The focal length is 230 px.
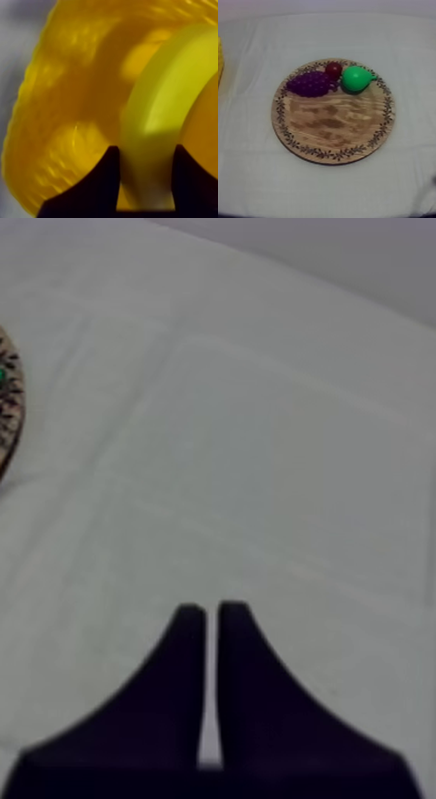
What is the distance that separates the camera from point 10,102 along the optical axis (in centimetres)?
28.9

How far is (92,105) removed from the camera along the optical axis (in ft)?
0.854

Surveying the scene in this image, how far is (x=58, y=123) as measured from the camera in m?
0.236

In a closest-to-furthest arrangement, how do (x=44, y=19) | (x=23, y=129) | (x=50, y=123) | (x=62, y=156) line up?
(x=23, y=129)
(x=50, y=123)
(x=62, y=156)
(x=44, y=19)

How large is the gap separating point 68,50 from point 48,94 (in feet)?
0.142

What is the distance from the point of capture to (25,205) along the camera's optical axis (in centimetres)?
16.9

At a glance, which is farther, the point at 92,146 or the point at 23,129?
the point at 92,146

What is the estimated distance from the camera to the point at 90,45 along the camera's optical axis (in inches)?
8.70

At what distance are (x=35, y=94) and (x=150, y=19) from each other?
5.42 inches

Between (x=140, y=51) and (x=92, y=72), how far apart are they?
0.190 ft

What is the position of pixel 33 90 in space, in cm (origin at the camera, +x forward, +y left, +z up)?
(17.8, 6.3, 1.5)

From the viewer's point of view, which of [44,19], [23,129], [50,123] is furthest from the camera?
[44,19]

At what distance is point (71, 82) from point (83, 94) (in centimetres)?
2.6

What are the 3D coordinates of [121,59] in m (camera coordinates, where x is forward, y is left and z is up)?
(0.250, -0.014, 0.056)

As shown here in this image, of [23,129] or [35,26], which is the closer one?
[23,129]

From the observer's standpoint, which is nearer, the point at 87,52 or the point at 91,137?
the point at 87,52

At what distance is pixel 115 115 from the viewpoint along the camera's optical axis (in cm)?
26.3

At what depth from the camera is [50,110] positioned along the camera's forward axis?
21.5 cm

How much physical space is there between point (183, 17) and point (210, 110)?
9.8cm

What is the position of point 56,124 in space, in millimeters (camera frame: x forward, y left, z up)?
(234, 56, -16)

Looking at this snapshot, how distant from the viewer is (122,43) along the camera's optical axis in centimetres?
24.4

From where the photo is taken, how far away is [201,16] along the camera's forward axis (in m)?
0.172

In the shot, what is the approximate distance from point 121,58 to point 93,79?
0.039 meters
